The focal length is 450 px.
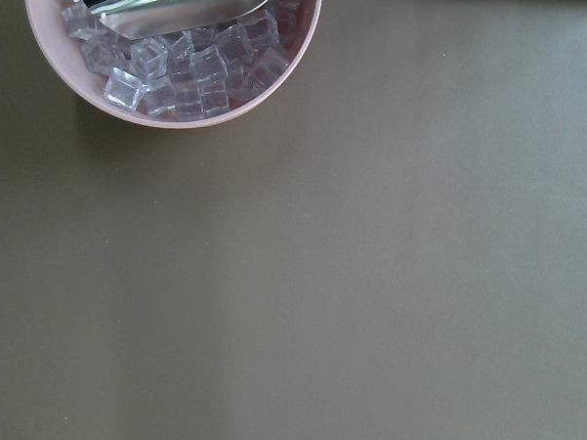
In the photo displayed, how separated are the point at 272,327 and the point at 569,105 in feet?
1.10

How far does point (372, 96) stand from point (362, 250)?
138 mm

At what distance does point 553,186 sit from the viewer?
0.41 m

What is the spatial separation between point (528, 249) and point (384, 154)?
0.16 metres

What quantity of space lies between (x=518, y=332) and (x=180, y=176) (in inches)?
13.09

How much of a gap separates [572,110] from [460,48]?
0.12 metres

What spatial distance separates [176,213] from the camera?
0.40 metres

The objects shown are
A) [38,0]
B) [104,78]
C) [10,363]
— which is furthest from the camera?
[10,363]

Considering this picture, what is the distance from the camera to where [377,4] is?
15.82 inches

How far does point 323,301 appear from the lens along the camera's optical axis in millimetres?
402

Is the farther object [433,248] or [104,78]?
[433,248]

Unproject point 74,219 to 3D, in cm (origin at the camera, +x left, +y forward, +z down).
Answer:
(19.1, 39.3, 0.0)

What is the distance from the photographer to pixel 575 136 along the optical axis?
40.9 centimetres

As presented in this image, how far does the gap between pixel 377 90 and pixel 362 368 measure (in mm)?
247

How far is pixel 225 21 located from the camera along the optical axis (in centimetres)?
31.8

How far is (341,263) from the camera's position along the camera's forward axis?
1.319 ft

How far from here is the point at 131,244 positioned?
395 mm

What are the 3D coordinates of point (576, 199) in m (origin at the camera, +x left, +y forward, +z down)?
(-0.256, 0.410, -0.018)

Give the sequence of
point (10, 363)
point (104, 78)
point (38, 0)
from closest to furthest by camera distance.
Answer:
point (38, 0) < point (104, 78) < point (10, 363)

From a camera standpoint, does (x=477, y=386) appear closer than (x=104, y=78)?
No

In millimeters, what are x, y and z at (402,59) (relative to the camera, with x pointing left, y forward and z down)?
(-98, 403, -144)

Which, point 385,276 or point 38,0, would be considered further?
point 385,276

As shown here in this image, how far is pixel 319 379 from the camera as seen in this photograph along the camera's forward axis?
1.319 ft
